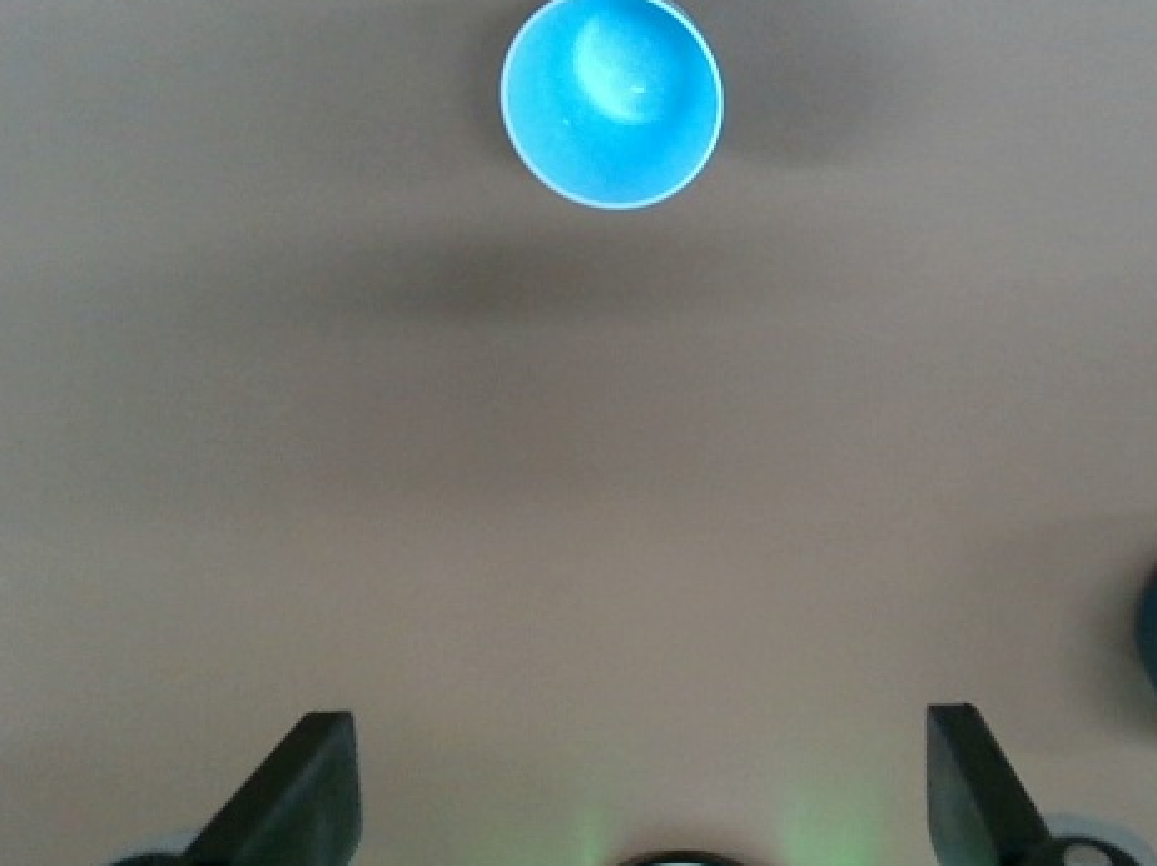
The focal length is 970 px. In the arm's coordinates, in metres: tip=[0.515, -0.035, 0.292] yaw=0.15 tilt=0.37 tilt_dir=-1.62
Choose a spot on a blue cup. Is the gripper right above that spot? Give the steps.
Blue cup: at (612, 98)
Where the gripper would land: (727, 193)
Gap right in the picture ~ -0.048 m
Gap up in the picture ~ 0.043 m
Picture right, in the arm's axes = (cos(yaw), sin(yaw)) = (cos(0.15), sin(0.15)) = (0.989, 0.149)
Picture up, in the arm's axes = (-sin(yaw), cos(yaw)) = (-0.149, 0.989)
Move = gap right * picture right + gap up * picture up = -0.048 * (0.989, 0.149) + 0.043 * (-0.149, 0.989) = (-0.054, 0.035) m
Target = tip + move = (0.515, -0.035) + (-0.054, 0.035) = (0.461, 0.000) m
Distance to move = sqrt((-0.054)**2 + 0.035**2) = 0.064 m
Lined up (within 0.02 m)? 0.064 >= 0.02, so no
